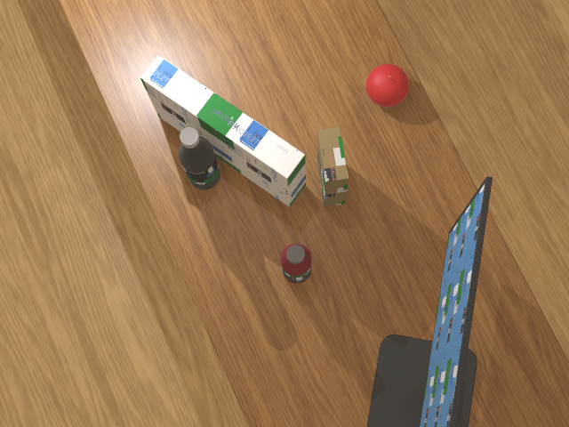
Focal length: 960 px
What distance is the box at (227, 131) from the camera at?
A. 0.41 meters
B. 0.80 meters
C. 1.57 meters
C.
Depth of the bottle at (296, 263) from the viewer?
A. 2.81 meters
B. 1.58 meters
B.
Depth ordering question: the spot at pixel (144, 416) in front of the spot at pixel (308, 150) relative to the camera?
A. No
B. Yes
A.
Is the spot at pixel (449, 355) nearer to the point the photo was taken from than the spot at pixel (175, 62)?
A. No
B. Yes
B.
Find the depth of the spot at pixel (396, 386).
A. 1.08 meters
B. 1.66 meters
B.
